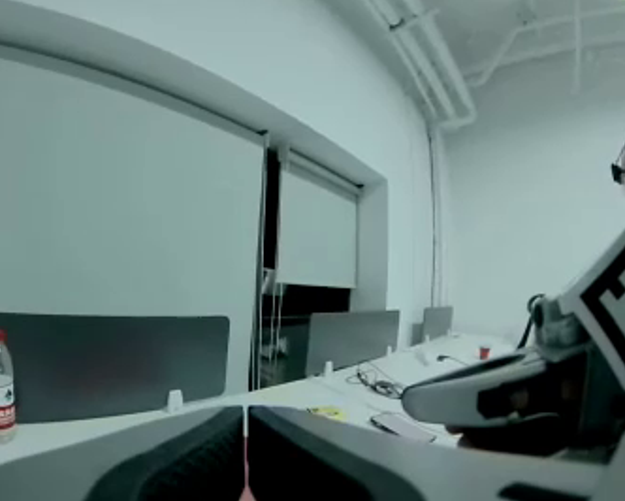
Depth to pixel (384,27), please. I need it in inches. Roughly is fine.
~65in

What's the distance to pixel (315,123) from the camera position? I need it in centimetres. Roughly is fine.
~122cm

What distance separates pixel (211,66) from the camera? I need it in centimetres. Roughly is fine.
~80cm

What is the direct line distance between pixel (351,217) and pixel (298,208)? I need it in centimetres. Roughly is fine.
~50cm

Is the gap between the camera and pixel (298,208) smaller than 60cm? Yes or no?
no

